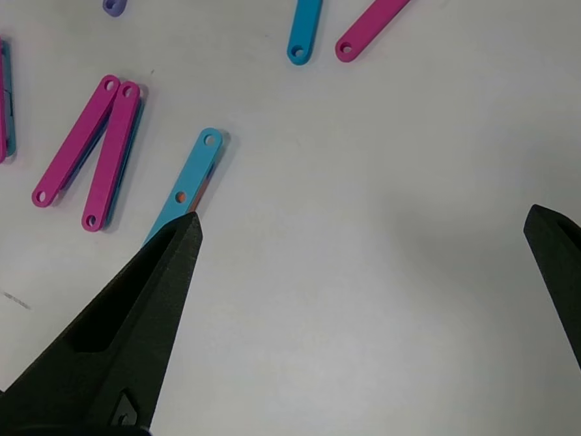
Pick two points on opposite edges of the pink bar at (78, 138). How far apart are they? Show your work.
Physical size ≈ 12.8 cm
Endpoints: (38, 206), (116, 78)
Apparent size = √((116 − 38)² + (206 − 78)²) = 150 px
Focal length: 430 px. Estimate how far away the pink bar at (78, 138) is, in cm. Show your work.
Distance from the camera = focal length × physical size / apparent size = 430 × 12.8 / 150 = 36.7 cm
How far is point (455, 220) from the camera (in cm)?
29.4
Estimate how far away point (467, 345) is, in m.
0.282
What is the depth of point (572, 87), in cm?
29.0
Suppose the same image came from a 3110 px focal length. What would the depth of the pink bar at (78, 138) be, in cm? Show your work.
Distance from the camera = focal length × physical size / apparent size = 3110 × 12.8 / 150 = 265.4 cm
